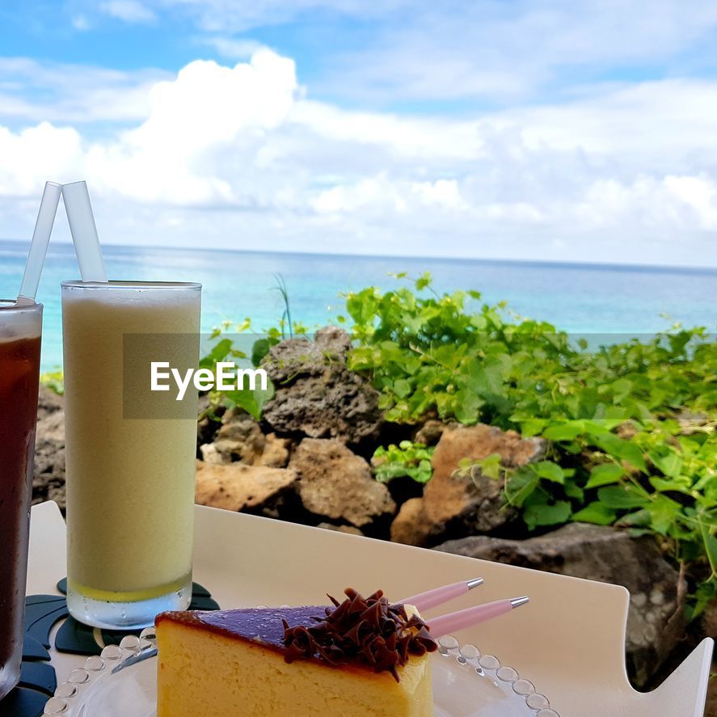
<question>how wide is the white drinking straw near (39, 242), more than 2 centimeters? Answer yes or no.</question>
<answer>no</answer>
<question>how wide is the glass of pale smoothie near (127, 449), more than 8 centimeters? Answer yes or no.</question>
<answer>no</answer>
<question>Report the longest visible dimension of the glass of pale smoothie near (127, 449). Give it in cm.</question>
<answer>The estimate for the length of the glass of pale smoothie near (127, 449) is 14.7 centimeters.</answer>
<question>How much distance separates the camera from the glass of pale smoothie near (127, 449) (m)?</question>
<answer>Along the camera's viewing axis, the glass of pale smoothie near (127, 449) is 0.485 meters out.</answer>
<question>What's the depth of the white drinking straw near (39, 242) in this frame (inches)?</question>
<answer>The camera is separated from the white drinking straw near (39, 242) by 18.5 inches.</answer>
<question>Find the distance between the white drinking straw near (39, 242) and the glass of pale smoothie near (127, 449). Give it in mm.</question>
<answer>Straight-line distance, the white drinking straw near (39, 242) to the glass of pale smoothie near (127, 449): 94 millimeters.</answer>
